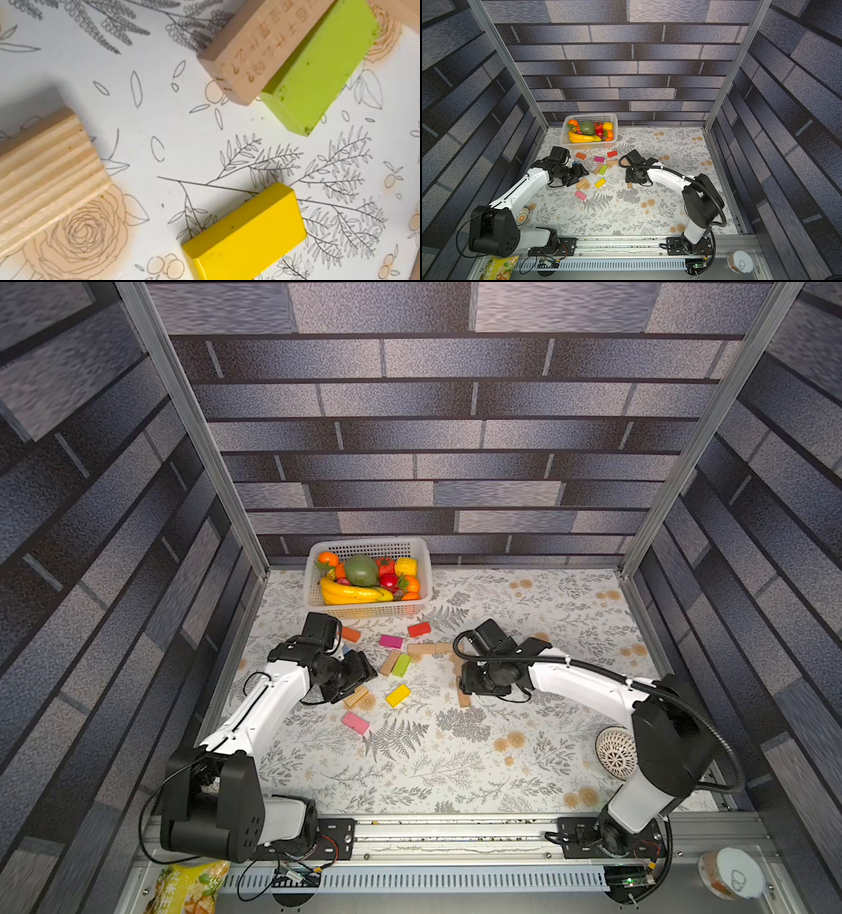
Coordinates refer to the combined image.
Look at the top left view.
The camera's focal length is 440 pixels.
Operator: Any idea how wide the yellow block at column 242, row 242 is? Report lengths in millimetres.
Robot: 31 mm
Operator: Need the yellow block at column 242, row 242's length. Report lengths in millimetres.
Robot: 58 mm
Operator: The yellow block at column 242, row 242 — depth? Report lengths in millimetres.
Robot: 199 mm
